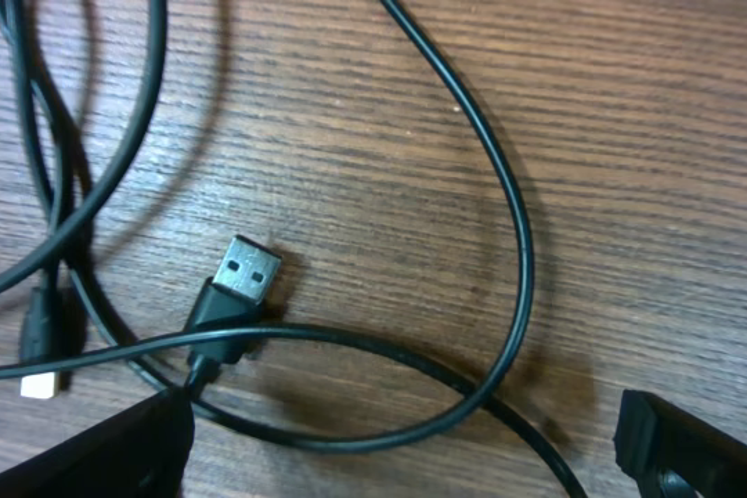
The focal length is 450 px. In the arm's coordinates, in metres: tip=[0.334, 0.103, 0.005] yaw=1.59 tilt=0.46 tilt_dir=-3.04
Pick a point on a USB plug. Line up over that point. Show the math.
USB plug: at (245, 274)
Where the gripper would land: (414, 392)
Offset right in the picture ≈ -0.038 m
Offset up in the picture ≈ 0.029 m
Picture right, in the arm's axes = (cos(yaw), sin(yaw)) = (cos(1.59), sin(1.59)) = (-0.019, 1.000)
Picture up, in the arm's axes = (-sin(yaw), cos(yaw)) = (-1.000, -0.019)
Move = offset right × picture right + offset up × picture up = -0.038 × (-0.019, 1.000) + 0.029 × (-1.000, -0.019) = (-0.028, -0.039) m
Goal = tip + move = (0.334, 0.103) + (-0.028, -0.039) = (0.306, 0.064) m
Distance to move = √((-0.028)² + (-0.039)²) = 0.048 m
Lined up already (within 0.02 m)? 0.048 ≥ 0.02, so no
